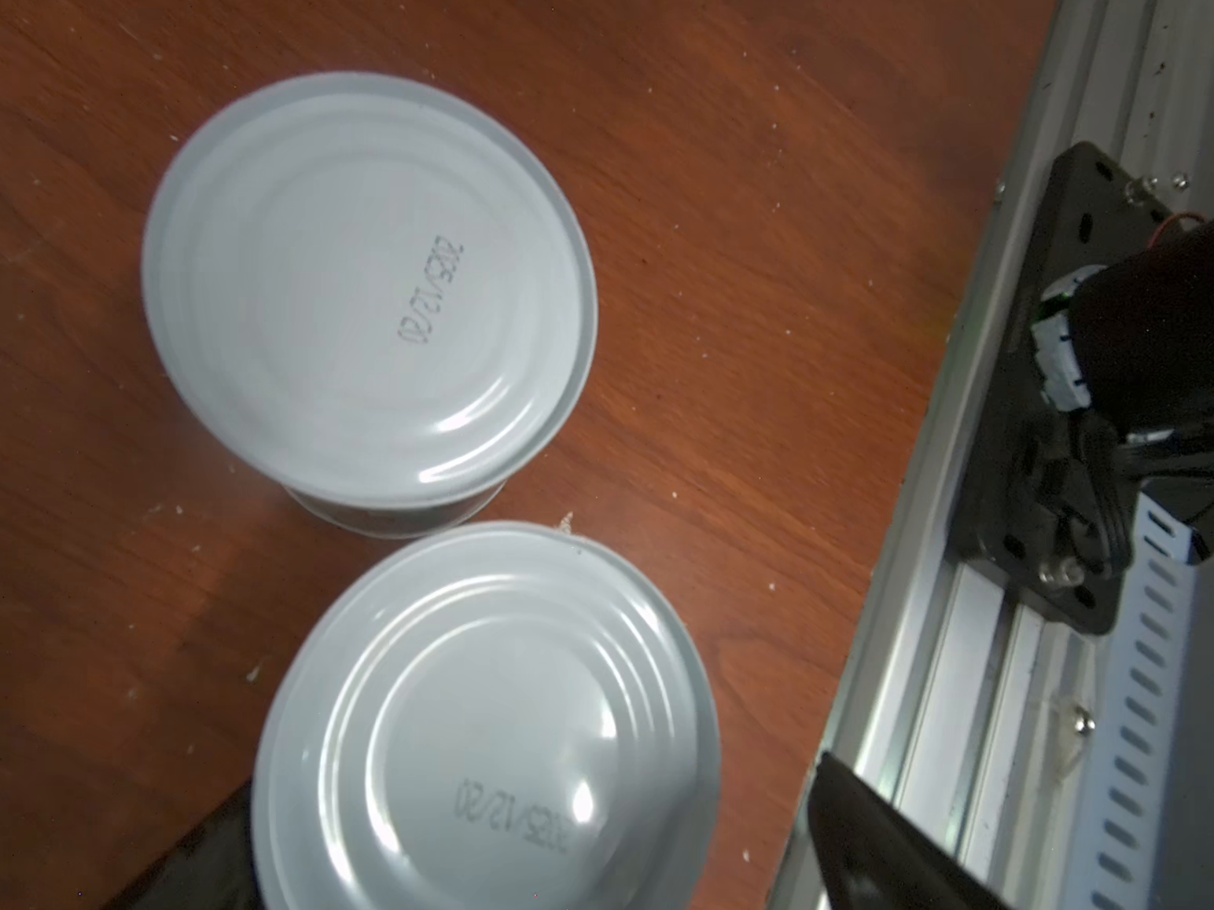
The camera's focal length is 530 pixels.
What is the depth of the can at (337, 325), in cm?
9.4
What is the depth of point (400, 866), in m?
0.08
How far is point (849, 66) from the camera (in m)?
0.23
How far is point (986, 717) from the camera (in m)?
0.19
